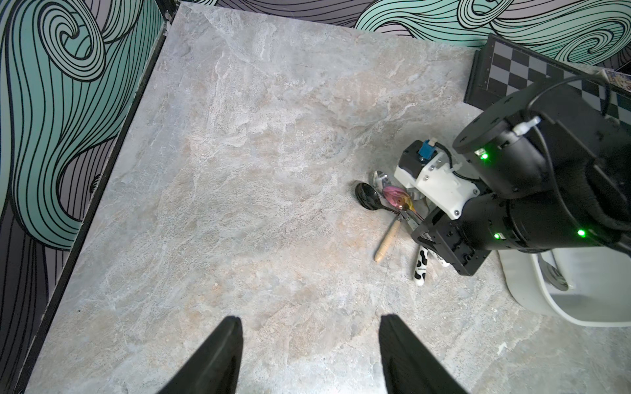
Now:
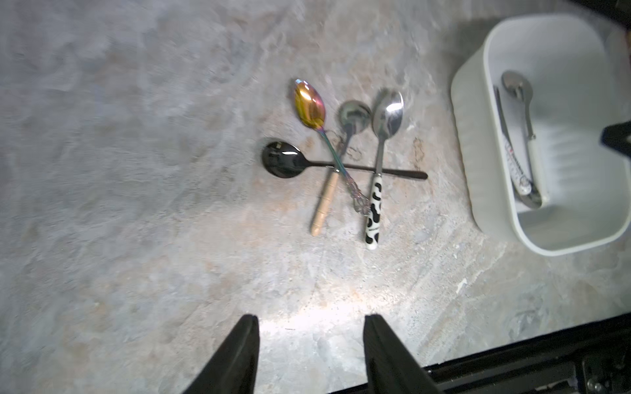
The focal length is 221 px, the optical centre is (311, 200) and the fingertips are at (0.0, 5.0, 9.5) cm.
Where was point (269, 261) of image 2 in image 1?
[342, 283]
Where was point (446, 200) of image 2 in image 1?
[483, 268]
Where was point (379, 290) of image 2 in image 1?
[428, 332]
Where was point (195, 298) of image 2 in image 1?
[283, 298]
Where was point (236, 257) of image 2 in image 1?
[318, 274]
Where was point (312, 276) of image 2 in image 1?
[373, 304]
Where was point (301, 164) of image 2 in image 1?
[379, 204]
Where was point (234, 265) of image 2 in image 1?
[316, 280]
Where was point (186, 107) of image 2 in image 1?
[303, 168]
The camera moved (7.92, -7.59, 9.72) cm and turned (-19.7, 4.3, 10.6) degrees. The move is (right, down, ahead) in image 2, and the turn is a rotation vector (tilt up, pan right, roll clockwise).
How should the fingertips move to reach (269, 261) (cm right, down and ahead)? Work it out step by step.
In image 1: (342, 283)
Lens distortion: small
Without the rotation = (342, 283) rotated by (19.7, -4.3, -10.6) degrees = (331, 198)
Parallax in y = 198 - 261 = -63 px
Pixels from centre = 198 - 200 = -2 px
Depth = (focal length * move down - pixels from centre * move ahead) / parallax = (221 * (-7.59) - (-2) * 9.72) / (-63) = (-1677.39 - (-19.44)) / (-63) = -1657.95 / (-63) = 26.3 cm
Right of the camera: about -5.0 cm
Down from the camera: about 6.8 cm
From the fingertips = (right, down, depth) - fingertips = (-5.0, 6.8, 26.3) - (0.0, 5.0, 9.5) = (-5.0, 1.8, 16.8) cm
If I closed now, would that point be between the fingertips? no
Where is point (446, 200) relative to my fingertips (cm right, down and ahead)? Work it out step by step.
In image 1: (483, 268)
Lens distortion: small, but non-square pixels can throw off triangulation
Depth by eye: about 29.2 cm
Right of the camera = (x - centre x) * depth / focal length = (446 - 311) * 29.2 / 221 = 17.8 cm
Down from the camera = (y - centre y) * depth / focal length = (200 - 200) * 29.2 / 221 = 0.0 cm
From the fingertips = (right, down, depth) - fingertips = (17.8, 0.0, 29.2) - (0.0, 5.0, 9.5) = (17.8, -5.0, 19.7) cm
If I closed now, would that point be between the fingertips? no
